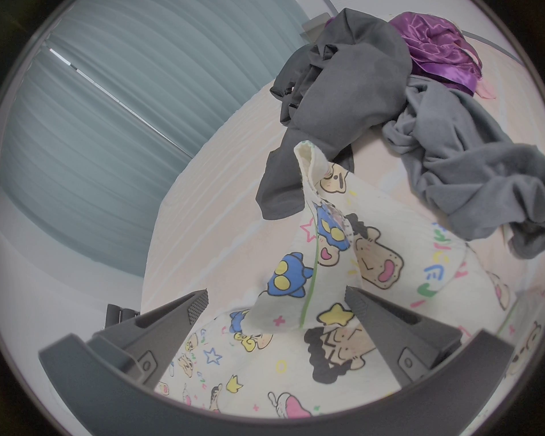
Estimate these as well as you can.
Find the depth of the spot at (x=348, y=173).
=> Close to 117 mm.
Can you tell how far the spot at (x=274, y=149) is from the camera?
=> 246 mm, roughly.
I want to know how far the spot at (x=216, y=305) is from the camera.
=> Roughly 163 mm from the viewpoint.
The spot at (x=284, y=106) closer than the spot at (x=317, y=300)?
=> no
